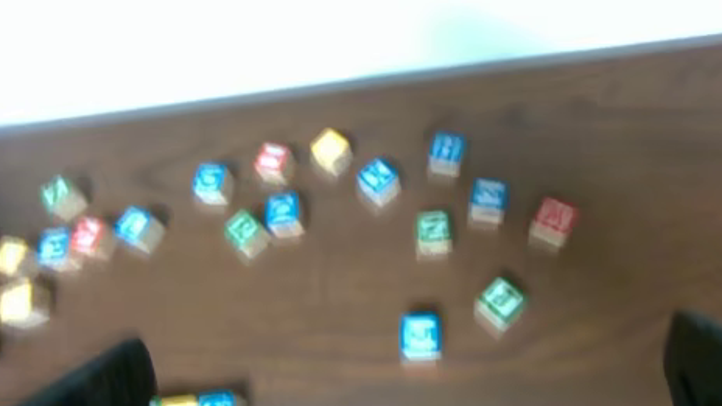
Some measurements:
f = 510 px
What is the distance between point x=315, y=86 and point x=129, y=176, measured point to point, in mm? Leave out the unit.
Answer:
238
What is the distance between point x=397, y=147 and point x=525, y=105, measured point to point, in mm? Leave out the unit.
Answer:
151
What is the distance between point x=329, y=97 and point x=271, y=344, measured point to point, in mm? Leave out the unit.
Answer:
289
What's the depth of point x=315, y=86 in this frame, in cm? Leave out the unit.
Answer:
61.5
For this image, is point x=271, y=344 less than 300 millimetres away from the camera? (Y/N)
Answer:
N
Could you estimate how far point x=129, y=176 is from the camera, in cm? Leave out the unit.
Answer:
59.8
